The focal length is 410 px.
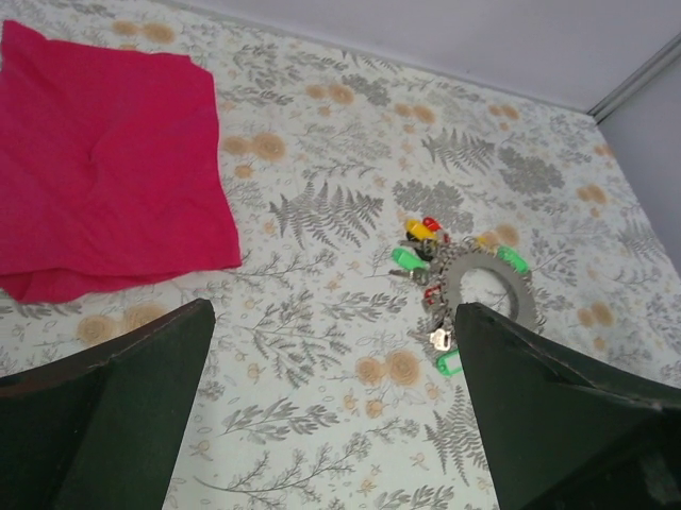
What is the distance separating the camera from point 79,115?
43.1cm

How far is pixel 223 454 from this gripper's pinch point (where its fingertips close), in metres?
0.266

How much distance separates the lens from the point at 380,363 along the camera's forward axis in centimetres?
44.1

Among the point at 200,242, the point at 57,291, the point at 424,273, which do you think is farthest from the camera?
the point at 424,273

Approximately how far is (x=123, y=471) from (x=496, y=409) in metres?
0.096

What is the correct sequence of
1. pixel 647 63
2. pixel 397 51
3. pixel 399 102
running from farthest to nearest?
pixel 647 63
pixel 397 51
pixel 399 102

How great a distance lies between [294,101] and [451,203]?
10.52 inches

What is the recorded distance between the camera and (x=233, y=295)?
416 mm

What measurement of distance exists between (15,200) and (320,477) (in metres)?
0.367

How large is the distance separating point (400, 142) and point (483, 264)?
0.717ft

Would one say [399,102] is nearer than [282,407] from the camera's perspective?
No

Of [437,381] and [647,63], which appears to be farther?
[647,63]

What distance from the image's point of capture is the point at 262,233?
46.3cm

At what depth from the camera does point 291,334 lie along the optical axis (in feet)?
1.379

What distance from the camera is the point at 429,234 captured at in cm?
54.7

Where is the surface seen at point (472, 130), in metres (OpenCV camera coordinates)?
(0.223, -0.224, 0.707)

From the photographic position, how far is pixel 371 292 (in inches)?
18.83

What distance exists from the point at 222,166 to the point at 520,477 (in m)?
0.457

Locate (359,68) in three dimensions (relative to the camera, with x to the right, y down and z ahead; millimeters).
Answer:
(26, -314, 671)

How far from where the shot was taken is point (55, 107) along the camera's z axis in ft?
1.390

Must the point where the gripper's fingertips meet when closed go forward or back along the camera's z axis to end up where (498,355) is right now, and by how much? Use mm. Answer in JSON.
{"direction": "back", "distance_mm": 34}

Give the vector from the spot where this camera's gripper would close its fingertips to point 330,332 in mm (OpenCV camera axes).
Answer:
(-10, 57, 287)

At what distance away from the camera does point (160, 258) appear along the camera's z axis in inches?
15.32

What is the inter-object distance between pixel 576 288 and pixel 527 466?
0.599 metres

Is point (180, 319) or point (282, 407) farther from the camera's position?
point (282, 407)

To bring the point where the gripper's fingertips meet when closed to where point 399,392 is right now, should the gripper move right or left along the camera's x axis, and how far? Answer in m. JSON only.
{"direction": "right", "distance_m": 0.063}

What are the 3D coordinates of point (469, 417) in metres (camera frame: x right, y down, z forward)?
(0.138, 0.171, 0.450)
